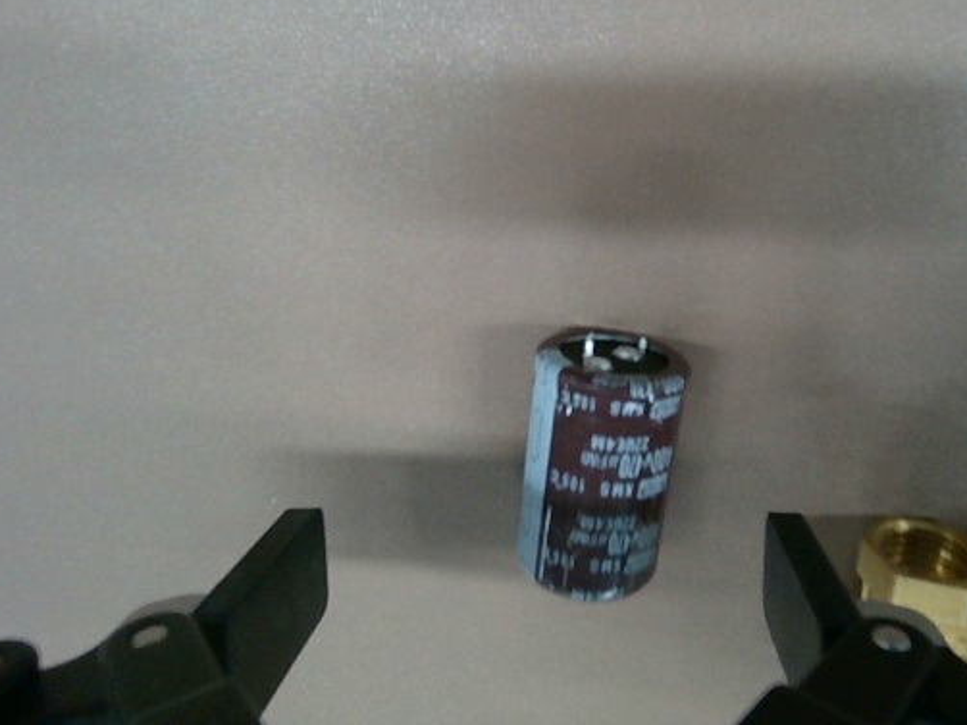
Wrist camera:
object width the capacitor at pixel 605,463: 0.028 metres
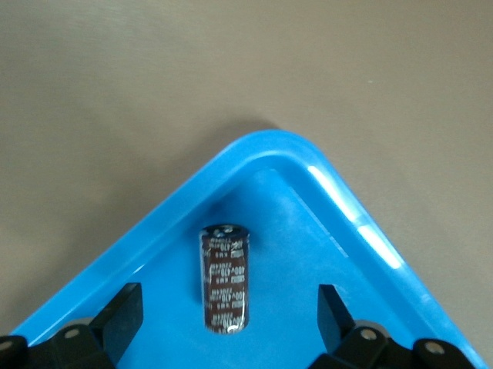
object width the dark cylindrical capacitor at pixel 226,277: 0.027 metres
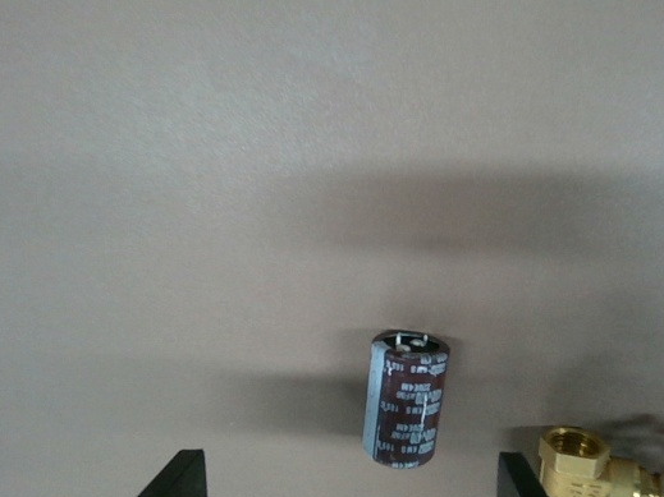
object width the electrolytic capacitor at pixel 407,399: 0.028 metres
